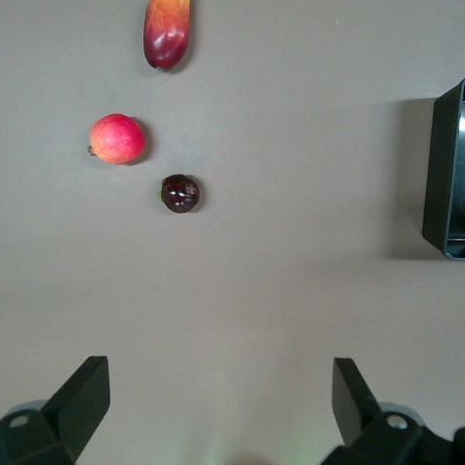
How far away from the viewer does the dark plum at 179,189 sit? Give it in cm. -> Approximately 57.9 centimetres.
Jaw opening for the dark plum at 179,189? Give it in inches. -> Approximately 2.4 inches.
